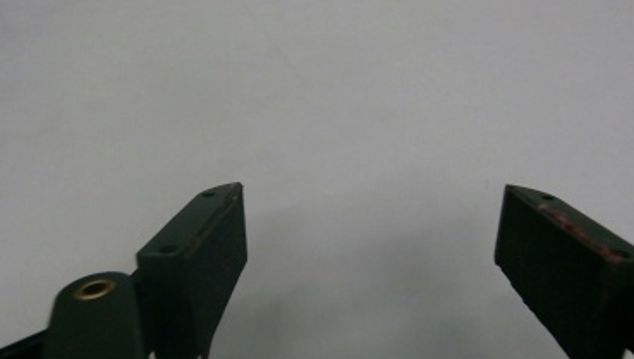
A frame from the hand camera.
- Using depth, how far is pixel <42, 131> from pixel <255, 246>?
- Straight line: 5.2 in.
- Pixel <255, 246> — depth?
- About 6.9 in.
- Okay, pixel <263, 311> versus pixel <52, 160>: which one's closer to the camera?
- Pixel <263, 311>.
